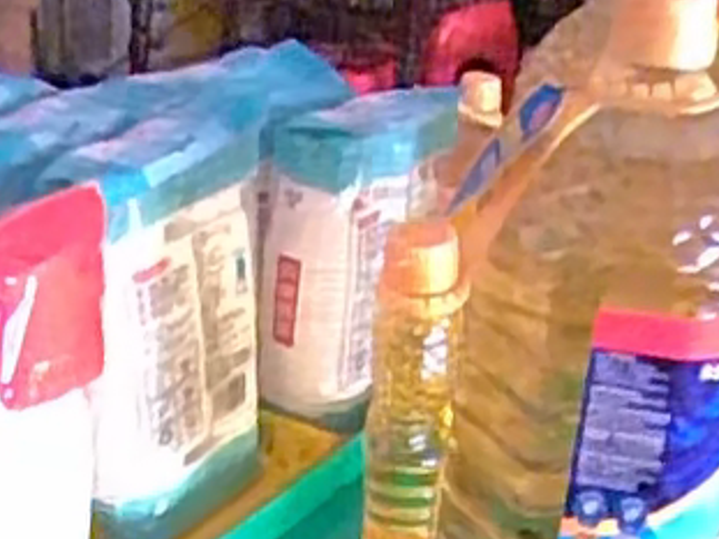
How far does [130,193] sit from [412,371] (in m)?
0.189

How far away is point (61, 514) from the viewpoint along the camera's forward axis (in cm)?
70.3

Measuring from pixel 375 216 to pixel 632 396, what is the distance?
32.3 cm

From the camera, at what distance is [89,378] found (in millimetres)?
693

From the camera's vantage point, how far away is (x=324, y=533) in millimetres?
790

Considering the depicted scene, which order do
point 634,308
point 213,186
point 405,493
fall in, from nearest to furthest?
point 634,308
point 405,493
point 213,186

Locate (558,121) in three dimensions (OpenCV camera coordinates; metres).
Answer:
(0.090, -0.067, 0.641)

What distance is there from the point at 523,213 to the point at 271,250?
290mm

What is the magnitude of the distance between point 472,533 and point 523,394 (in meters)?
0.082

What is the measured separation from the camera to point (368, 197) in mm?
904

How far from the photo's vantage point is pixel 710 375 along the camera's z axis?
0.629 m

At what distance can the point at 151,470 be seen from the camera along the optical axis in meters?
0.777

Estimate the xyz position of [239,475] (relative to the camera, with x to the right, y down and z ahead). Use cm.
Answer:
(-7.5, 12.9, 85.7)

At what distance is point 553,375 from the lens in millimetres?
631

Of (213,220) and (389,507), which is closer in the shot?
(389,507)

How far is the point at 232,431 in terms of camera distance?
0.840 m

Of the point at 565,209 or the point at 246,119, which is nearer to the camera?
the point at 565,209

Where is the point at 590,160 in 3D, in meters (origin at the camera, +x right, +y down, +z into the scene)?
(0.103, -0.048, 0.629)

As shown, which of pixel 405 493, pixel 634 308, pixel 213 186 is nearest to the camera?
pixel 634 308

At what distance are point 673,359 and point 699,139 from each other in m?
0.098

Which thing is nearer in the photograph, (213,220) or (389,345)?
(389,345)

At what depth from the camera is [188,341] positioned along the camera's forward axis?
0.791 metres

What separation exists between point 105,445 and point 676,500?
295mm
